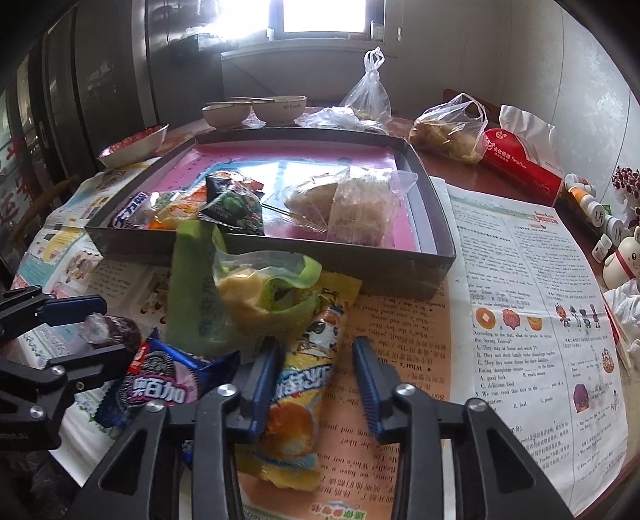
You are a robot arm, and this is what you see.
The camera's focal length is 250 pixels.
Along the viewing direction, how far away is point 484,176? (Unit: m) about 0.311 metres
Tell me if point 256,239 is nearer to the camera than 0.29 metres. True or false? true
